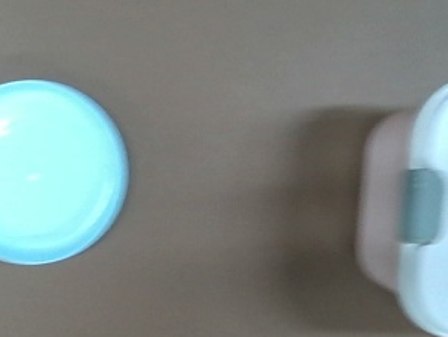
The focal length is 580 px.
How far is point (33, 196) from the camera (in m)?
0.605
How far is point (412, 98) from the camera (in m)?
0.663
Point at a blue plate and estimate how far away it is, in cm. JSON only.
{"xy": [32, 155], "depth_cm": 60.1}
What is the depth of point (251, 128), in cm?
63.8
